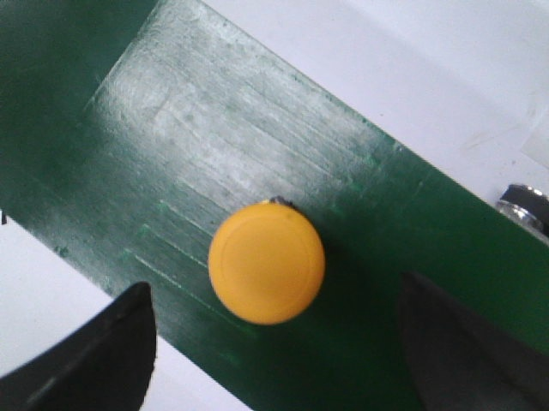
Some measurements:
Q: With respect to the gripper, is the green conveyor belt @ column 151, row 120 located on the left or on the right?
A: Easy: left.
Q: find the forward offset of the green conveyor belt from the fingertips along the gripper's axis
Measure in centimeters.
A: About 10.7 cm, forward only.
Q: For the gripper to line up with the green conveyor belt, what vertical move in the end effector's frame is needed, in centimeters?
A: Looks like 3.4 cm up.
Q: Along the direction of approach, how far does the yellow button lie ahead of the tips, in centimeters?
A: 3.0 cm or so.
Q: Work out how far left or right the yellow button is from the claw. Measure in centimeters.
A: Looks like 0.4 cm to the left.
